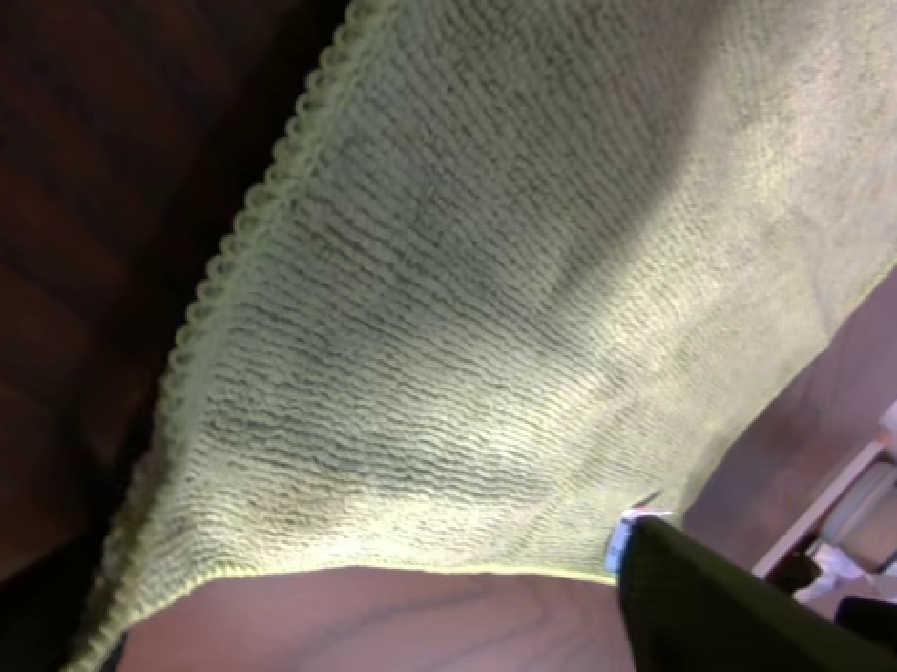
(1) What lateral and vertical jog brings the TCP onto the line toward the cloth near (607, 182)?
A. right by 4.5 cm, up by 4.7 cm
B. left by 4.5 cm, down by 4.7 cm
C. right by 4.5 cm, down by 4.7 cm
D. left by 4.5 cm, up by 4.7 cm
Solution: A. right by 4.5 cm, up by 4.7 cm
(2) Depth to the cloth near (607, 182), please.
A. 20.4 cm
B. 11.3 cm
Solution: B. 11.3 cm
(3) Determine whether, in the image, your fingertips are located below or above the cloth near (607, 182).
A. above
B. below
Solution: B. below
